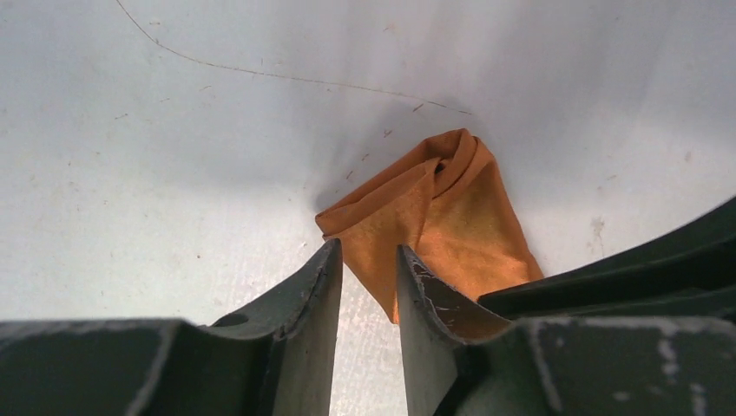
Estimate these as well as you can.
Say whether the cloth at (x=433, y=205) is left of the gripper.
Options: No | Yes
=> No
Is the closest approach of the TCP's axis to the long thin scratch at (x=198, y=61) within 0.03 m?
Options: No | Yes
=> No
How much further along its pointing direction must the tool tip go to reach the level of the long thin scratch at (x=198, y=61)?
Options: 0.039 m | 0.024 m | 0.100 m | 0.063 m
=> 0.063 m
